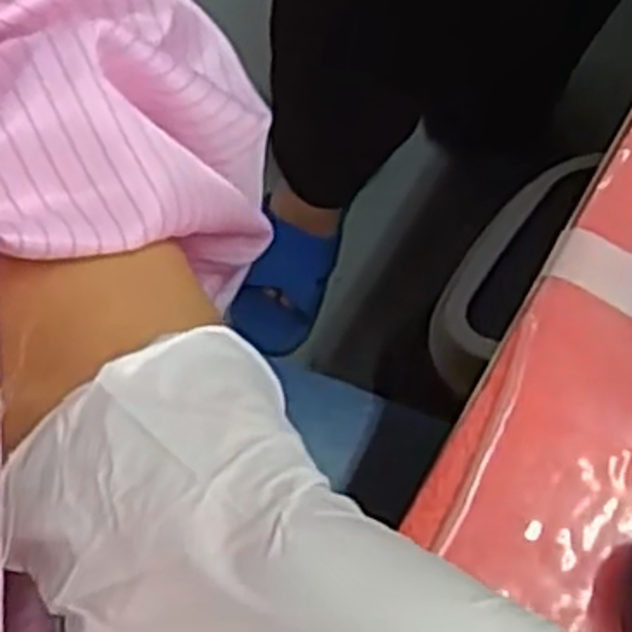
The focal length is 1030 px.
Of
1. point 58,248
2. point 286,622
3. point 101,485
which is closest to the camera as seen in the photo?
point 286,622

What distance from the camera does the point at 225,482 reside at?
180mm

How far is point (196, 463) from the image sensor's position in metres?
0.182

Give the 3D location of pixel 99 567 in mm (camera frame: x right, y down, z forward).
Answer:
(-39, 45, 185)

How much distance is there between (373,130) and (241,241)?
0.912 meters

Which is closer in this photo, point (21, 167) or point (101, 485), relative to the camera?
point (101, 485)

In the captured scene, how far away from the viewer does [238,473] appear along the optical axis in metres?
0.182

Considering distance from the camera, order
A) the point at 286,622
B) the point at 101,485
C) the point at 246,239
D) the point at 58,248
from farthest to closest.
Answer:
the point at 246,239 → the point at 58,248 → the point at 101,485 → the point at 286,622

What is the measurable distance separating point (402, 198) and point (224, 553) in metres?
1.061

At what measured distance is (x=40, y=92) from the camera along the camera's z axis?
0.721 ft

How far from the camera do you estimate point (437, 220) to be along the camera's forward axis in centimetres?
122.3

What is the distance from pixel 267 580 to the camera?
16.5 cm

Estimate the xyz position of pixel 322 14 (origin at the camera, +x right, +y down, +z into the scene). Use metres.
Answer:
(0.008, -0.309, 1.095)

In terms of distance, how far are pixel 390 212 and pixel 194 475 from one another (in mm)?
1050

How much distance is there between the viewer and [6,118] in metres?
0.218

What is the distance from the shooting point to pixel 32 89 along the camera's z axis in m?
0.220

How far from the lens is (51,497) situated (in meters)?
0.192

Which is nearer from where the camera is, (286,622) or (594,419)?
(286,622)

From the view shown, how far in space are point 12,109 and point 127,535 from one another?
0.306 ft

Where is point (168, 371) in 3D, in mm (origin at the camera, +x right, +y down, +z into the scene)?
(-28, 11, 195)

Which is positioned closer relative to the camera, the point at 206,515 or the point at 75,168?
the point at 206,515

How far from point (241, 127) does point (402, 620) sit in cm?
14.9

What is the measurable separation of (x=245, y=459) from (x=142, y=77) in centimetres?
10.3
